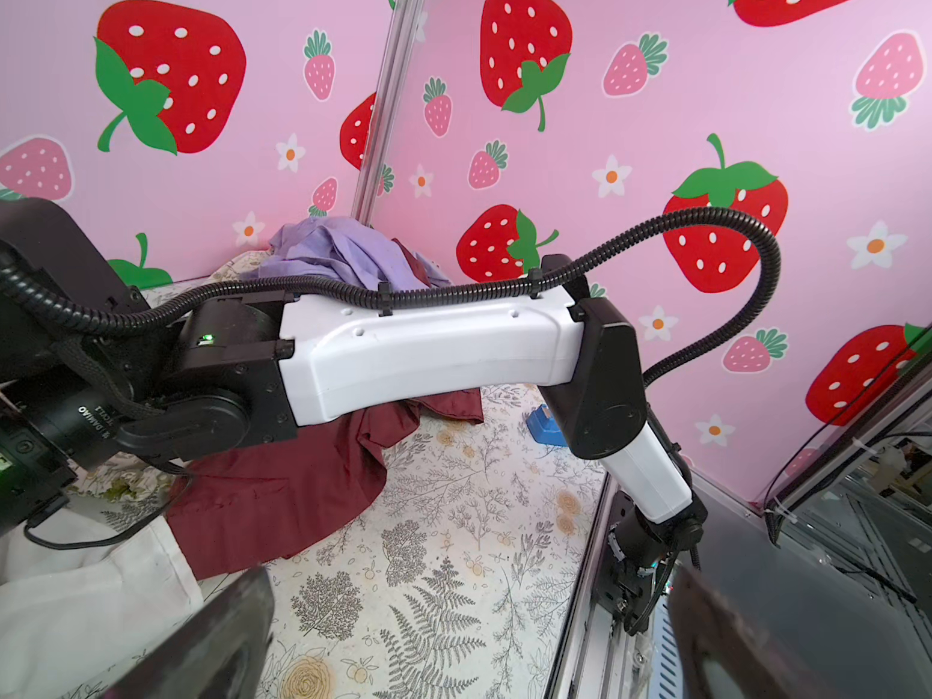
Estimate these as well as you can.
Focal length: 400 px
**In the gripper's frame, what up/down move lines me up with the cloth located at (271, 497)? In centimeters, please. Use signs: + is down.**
22

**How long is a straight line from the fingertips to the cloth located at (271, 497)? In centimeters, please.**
38

